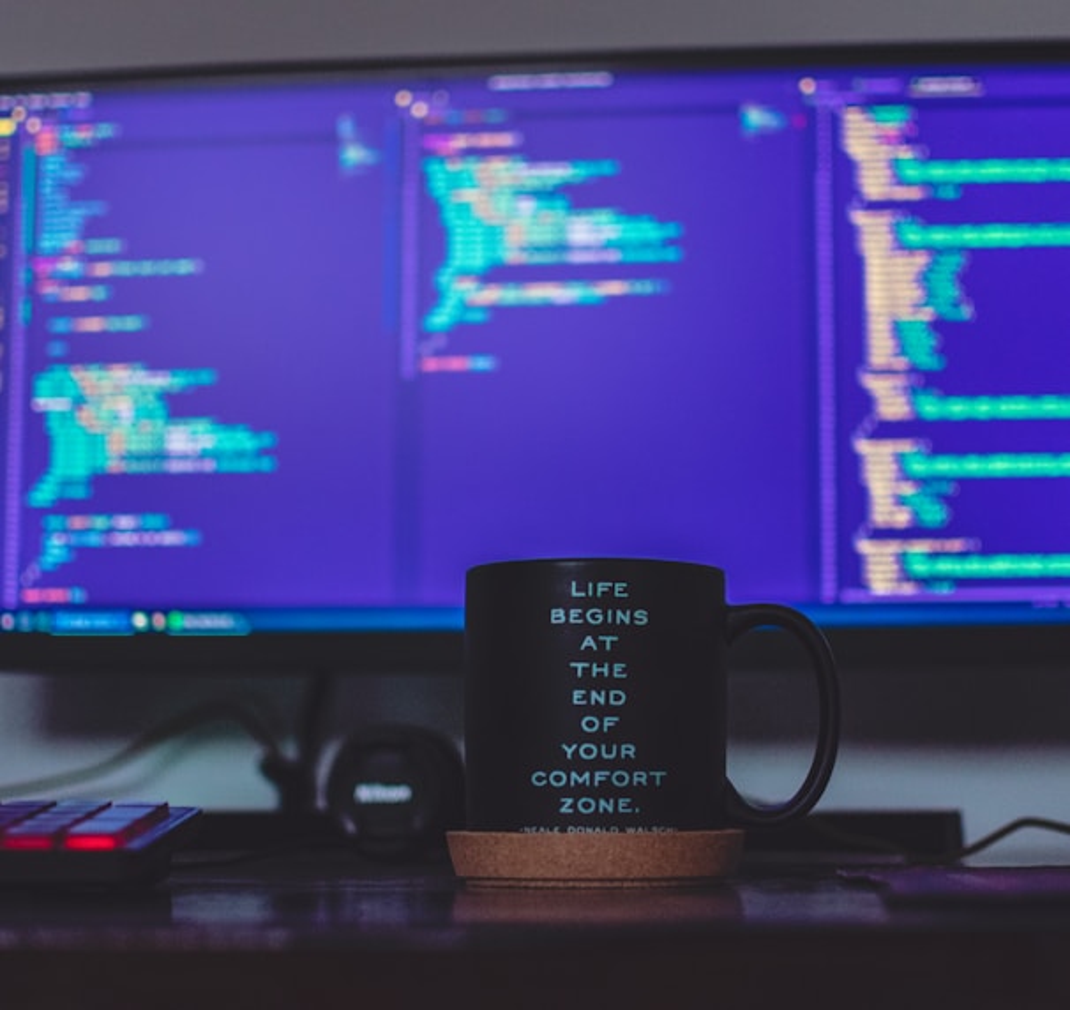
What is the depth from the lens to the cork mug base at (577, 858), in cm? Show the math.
Opposite edges: (450, 860), (739, 858)
Actual span parallel to the image plane ~ 10.4 cm
Span in the image = sqrt((739 - 450)**2 + (860 - 858)**2) = 289 px
Focal length ~ 1360 px
Depth = focal length * actual span / span in the image = 1360 * 10.4 / 289 = 48.9 cm
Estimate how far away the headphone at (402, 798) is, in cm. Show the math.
Opposite edges: (324, 790), (464, 790)
Actual span parallel to the image plane ~ 7.2 cm
Span in the image = 464 - 324 = 140 px
Depth = focal length * actual span / span in the image = 1360 * 7.2 / 140 = 69.9 cm
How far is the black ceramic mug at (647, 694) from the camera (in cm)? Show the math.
Opposite edges: (463, 696), (840, 696)
Actual span parallel to the image plane ~ 13.8 cm
Span in the image = 840 - 463 = 377 px
Depth = focal length * actual span / span in the image = 1360 * 13.8 / 377 = 49.8 cm
